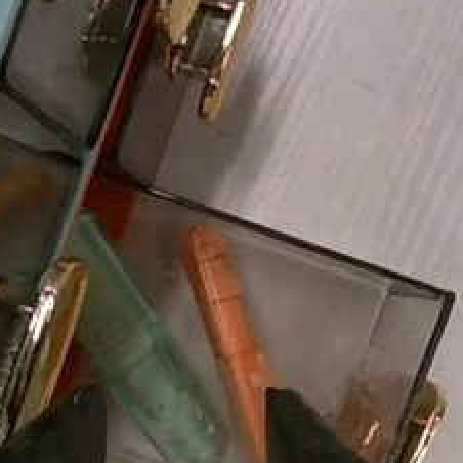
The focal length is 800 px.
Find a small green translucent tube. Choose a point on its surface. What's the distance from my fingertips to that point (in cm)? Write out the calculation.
Where the fingertips would meet: at (179, 404), depth ≈ 14.9 cm
Small green translucent tube: at (134, 351), depth ≈ 23.8 cm
Forward = object depth − fingertip depth = 23.8 − 14.9 = 8.9 cm
Right of the fingertips ≈ -1.7 cm
Down from the fingertips ≈ -0.6 cm
Total distance = √(forward² + right² + down²) = √(8.9² + (-1.7)² + (-0.6)²) = 9.1 cm
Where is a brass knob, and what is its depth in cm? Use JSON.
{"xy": [212, 50], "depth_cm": 20.0}
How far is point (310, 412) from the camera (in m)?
0.13
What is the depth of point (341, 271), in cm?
24.7
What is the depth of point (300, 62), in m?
0.24
